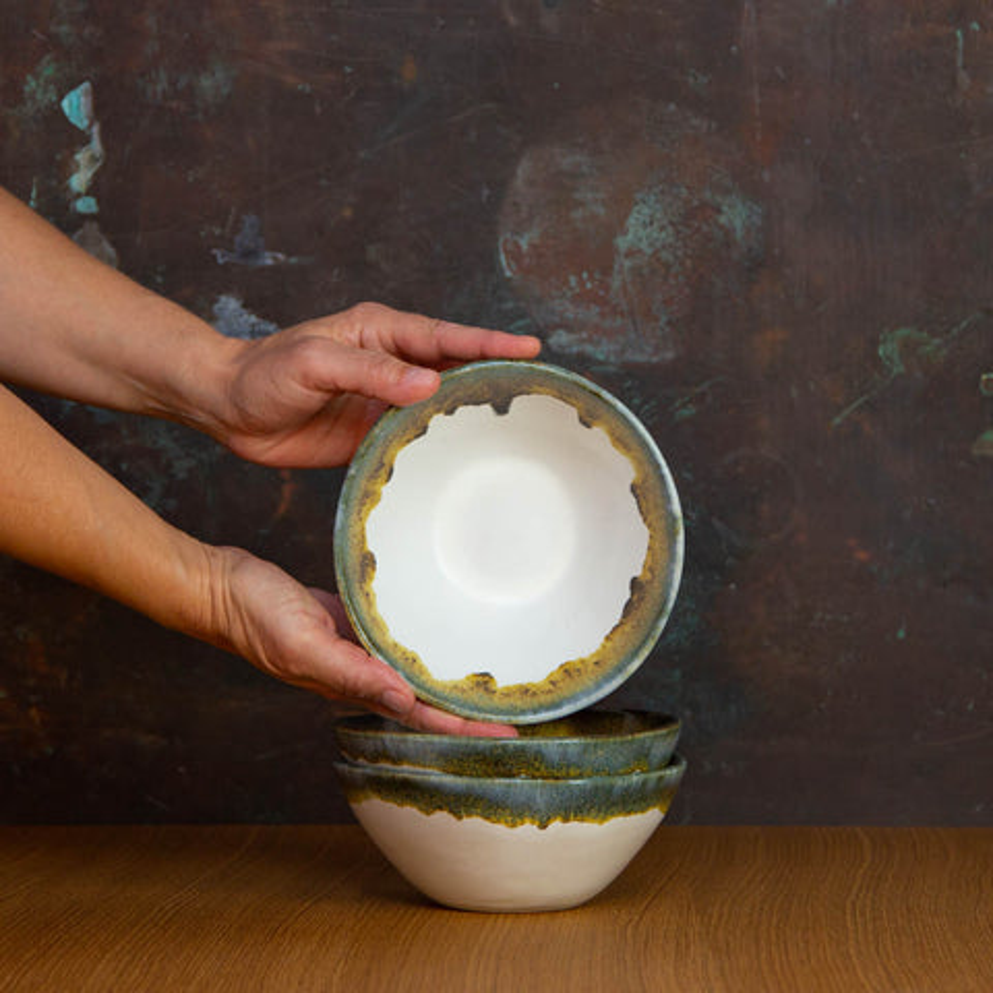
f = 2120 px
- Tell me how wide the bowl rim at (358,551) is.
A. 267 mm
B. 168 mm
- B
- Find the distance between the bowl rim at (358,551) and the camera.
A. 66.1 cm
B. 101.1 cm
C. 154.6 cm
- B
